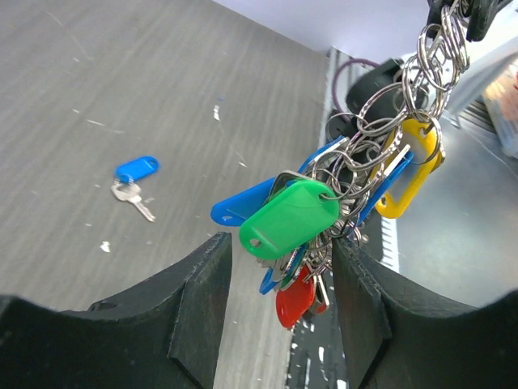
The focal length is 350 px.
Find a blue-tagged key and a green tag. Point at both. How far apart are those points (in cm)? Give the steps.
Blue-tagged key: at (133, 170), depth ≈ 36.5 cm
Green tag: at (295, 216), depth ≈ 13.2 cm
Offset in the image plane ≈ 16.7 cm
Depth offset = 36.5 - 13.2 = 23.3 cm
Distance = sqrt(offset in the image plane^2 + depth offset^2) = sqrt(16.7^2 + 23.3^2) = 28.7 cm
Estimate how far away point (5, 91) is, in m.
0.364
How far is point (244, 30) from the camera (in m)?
0.618
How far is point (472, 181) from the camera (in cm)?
63.3
